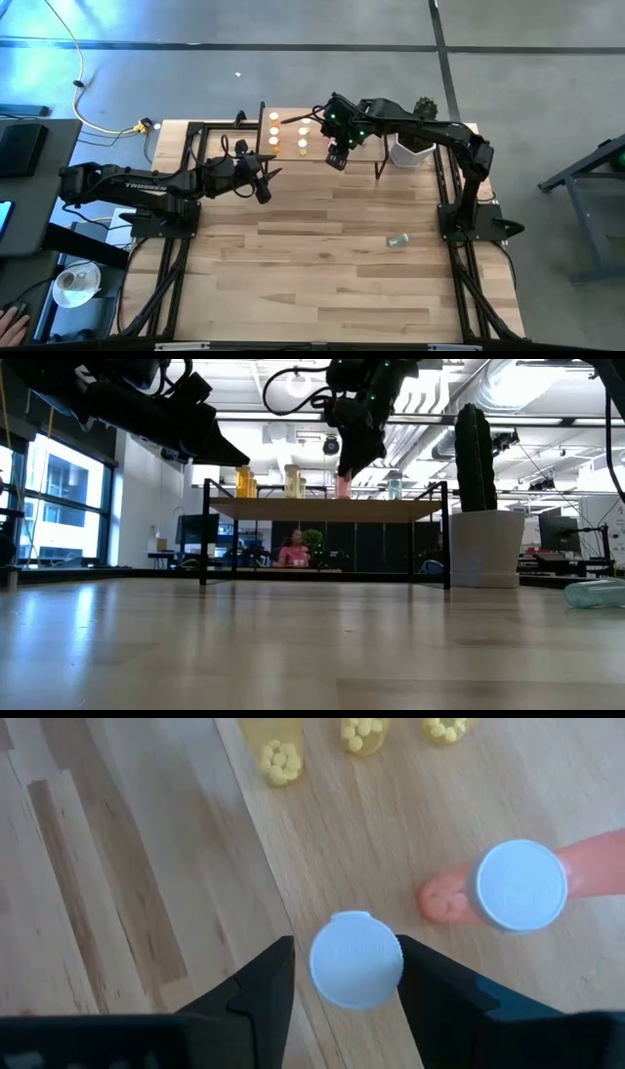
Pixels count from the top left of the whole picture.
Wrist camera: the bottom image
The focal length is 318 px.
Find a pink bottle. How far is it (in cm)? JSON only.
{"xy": [356, 960], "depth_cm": 8.7}
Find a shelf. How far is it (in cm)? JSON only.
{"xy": [391, 845], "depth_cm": 15.6}
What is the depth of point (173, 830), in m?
0.302
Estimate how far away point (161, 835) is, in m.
0.302
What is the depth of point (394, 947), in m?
0.088
